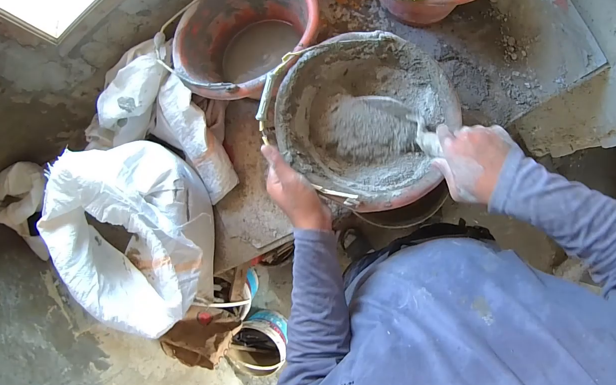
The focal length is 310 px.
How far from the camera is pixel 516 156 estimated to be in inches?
11.46

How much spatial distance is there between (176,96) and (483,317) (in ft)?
2.062

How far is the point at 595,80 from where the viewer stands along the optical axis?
23.06 inches

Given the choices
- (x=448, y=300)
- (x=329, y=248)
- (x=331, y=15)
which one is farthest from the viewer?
(x=331, y=15)

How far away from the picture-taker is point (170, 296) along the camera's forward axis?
0.429 m

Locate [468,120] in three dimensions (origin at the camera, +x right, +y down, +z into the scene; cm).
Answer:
(35.0, -15.6, 59.9)

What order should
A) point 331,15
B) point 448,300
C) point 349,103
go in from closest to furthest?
point 448,300, point 349,103, point 331,15

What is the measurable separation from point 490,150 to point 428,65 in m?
0.205

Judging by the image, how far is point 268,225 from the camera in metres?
0.676

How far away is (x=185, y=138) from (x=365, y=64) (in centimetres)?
39.3

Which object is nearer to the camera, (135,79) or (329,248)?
(329,248)

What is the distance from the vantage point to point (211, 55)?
2.023 feet

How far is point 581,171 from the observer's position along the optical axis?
1251 millimetres

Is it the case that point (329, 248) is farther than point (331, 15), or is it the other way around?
point (331, 15)

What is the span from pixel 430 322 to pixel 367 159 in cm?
31.4

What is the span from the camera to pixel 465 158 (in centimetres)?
32.1

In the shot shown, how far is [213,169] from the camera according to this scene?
62.3 cm

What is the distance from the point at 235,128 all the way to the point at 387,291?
0.487 metres

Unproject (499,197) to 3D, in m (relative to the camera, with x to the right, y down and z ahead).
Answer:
(0.211, 0.008, 0.295)

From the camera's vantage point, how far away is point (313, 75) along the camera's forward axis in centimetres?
50.0

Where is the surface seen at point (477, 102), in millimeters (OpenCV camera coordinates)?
(374, -198, 592)

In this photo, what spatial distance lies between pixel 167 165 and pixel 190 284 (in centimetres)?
20.8

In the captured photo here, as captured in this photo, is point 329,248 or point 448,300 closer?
point 448,300
